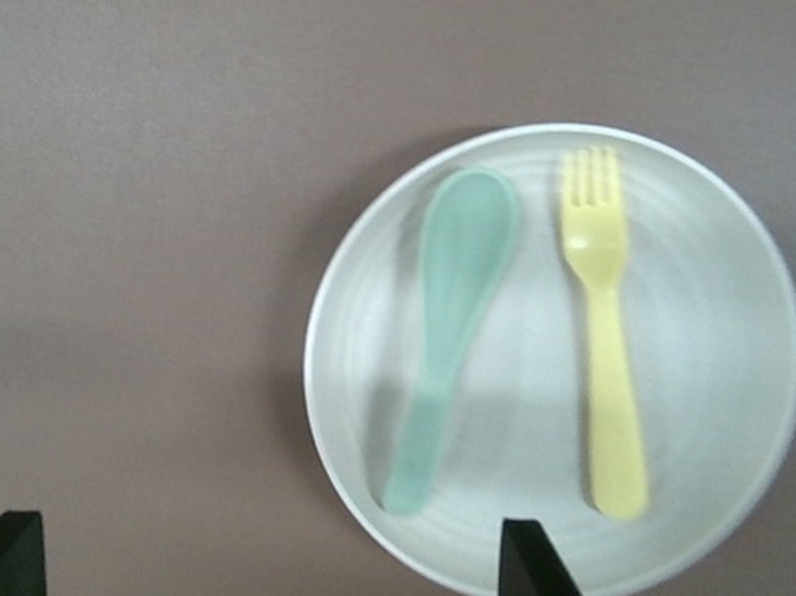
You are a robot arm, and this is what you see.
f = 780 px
what in-plane offset gets the end effector aligned with the spoon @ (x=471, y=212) in the wrist cam view
In inches, please.
=> 2.8 inches right, then 2.8 inches up
How far off is the fork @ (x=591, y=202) from whoever took this picture? In inches, please.
=> Roughly 12.6 inches
My fingers vs the fork: how far apart, left to right? In inches, please.
=> 4.8 inches right
Measure how far the plate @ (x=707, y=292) sits above or below the gripper's centerline in the wrist view. In inches, please.
=> 1.5 inches up
Determine the axial distance between the fingertips and the plate. In inches, please.
=> Roughly 6.5 inches
